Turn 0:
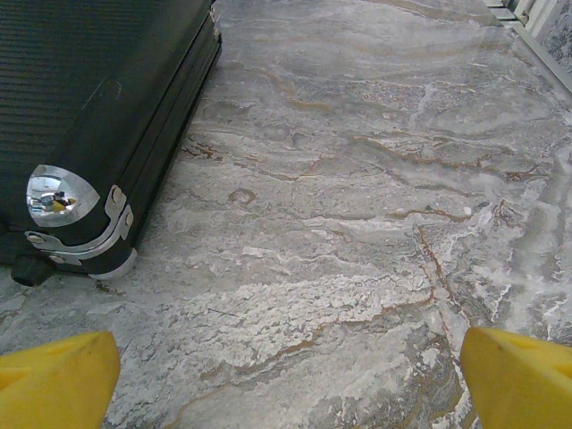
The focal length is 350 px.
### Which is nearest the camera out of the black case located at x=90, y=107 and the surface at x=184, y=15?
the black case located at x=90, y=107

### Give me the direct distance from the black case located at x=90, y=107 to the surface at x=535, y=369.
Just about 163mm.

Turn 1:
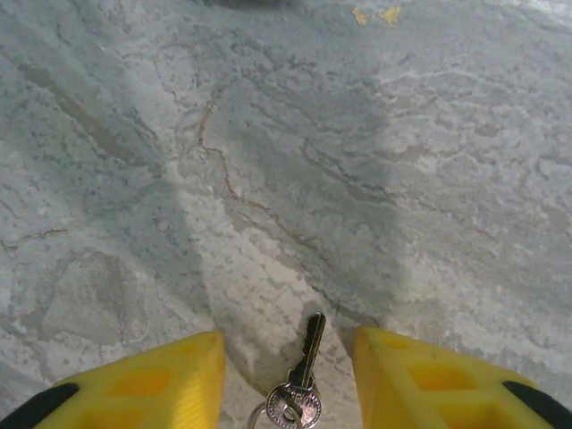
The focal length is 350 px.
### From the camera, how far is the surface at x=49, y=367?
About 107mm from the camera.

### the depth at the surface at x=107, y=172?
Close to 100mm.

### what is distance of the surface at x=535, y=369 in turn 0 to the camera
Roughly 68mm.

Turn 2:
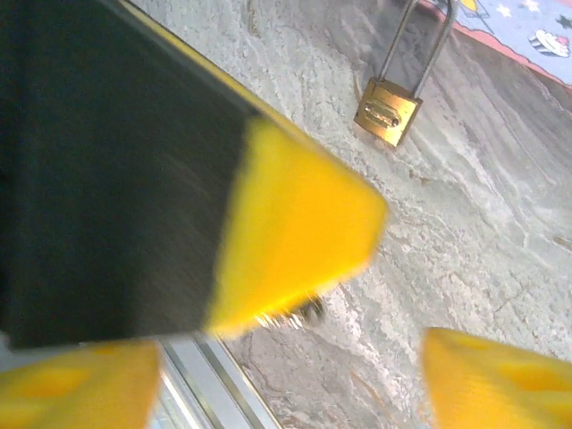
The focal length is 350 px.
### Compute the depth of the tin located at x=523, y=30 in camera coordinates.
146mm or so.

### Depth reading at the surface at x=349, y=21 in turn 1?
Approximately 88mm.

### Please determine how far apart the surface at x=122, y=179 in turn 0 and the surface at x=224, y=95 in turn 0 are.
131mm or so.

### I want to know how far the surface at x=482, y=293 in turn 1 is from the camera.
The depth is 90mm.

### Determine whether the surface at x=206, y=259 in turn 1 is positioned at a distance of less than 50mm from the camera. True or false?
False

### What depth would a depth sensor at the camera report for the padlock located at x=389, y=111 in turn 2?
That's 181mm.

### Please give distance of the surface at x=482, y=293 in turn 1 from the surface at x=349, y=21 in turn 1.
78mm

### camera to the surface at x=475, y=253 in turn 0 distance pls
Depth: 175mm.

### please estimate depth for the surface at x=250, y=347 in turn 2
236mm from the camera.

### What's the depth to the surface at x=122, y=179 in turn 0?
Its depth is about 142mm.

